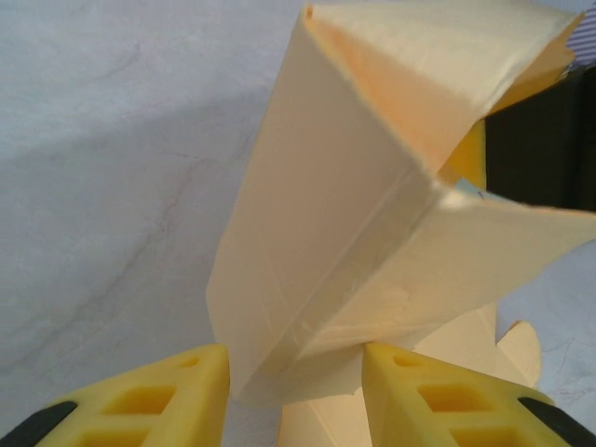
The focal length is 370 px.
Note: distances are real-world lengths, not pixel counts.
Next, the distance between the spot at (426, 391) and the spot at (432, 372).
0.5 centimeters
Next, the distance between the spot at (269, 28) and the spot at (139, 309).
33.3 centimeters
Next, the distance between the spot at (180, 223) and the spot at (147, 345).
8.5 centimeters
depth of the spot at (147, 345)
21.5 centimeters
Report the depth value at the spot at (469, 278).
8.0 centimeters
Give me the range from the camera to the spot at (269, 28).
40.5 centimeters
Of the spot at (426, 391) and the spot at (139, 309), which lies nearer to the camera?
The spot at (426, 391)
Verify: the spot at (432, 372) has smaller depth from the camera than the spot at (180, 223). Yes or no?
Yes
